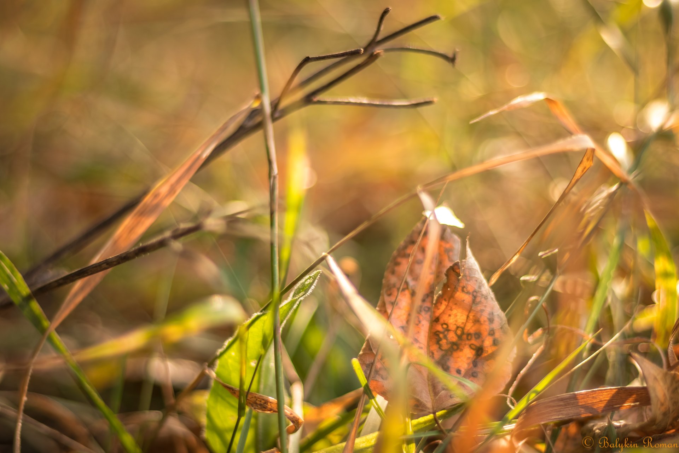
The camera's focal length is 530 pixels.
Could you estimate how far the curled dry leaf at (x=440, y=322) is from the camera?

Approximately 13.1cm.

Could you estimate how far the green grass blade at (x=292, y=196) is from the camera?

Approximately 18.6cm.

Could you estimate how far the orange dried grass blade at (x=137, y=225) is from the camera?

Approximately 15.3cm.

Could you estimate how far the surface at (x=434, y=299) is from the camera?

Approximately 13.3cm.

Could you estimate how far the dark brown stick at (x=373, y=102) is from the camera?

Approximately 14.1cm.

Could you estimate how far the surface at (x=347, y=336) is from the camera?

Approximately 21.3cm.

